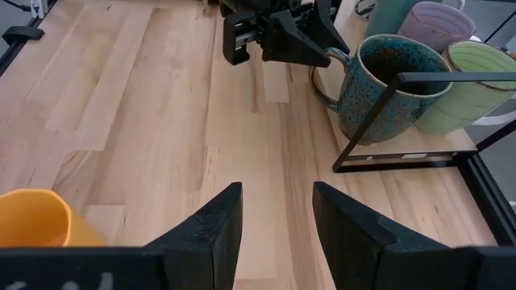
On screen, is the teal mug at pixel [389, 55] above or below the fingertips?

above

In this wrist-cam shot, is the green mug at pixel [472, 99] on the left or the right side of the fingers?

right

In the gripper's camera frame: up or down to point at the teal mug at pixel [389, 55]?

up

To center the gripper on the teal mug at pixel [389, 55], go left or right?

right

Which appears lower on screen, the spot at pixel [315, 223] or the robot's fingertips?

the spot at pixel [315, 223]

